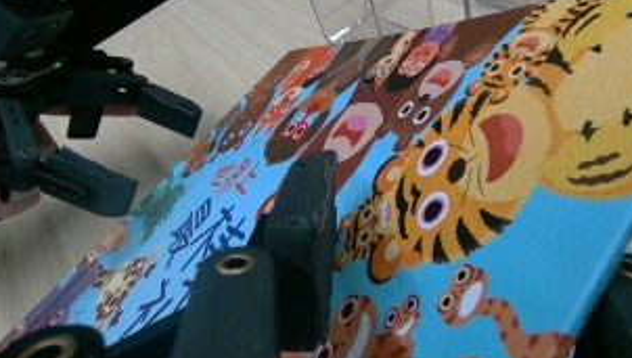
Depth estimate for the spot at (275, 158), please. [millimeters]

The camera is 193 mm from the spot at (275, 158).

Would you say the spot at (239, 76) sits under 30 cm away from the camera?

No

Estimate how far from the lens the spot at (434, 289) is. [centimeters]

It's about 7.4 cm away.

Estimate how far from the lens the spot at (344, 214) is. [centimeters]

Around 11.9 cm.

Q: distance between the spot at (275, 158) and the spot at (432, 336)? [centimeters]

13.3 cm

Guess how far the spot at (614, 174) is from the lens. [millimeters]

Around 60 mm.

